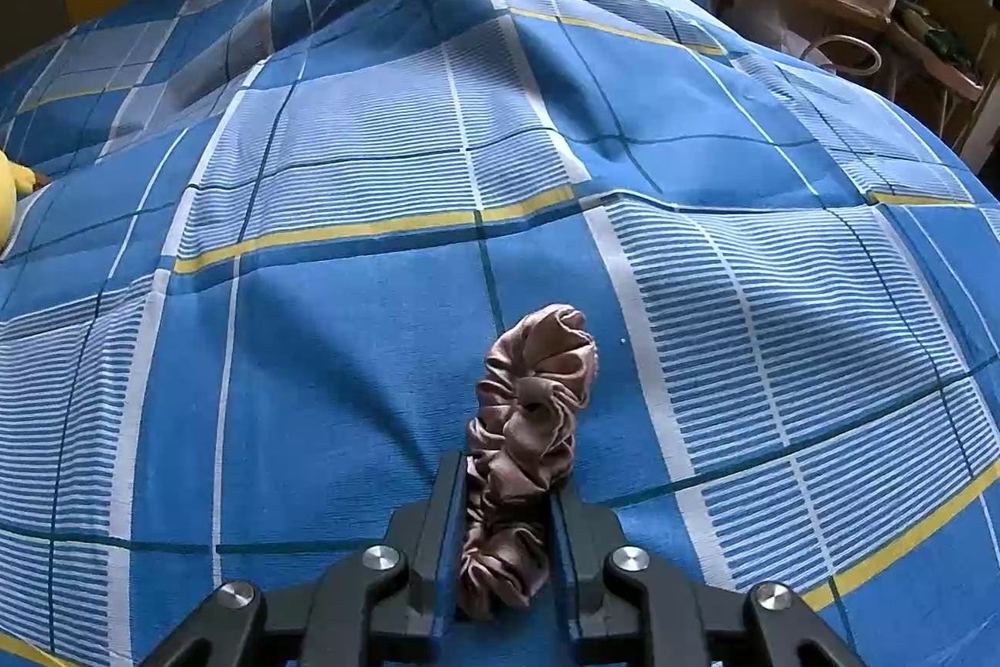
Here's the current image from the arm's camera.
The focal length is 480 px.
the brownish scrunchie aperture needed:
24 millimeters
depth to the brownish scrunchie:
115 millimeters
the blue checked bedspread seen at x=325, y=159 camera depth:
194 millimeters
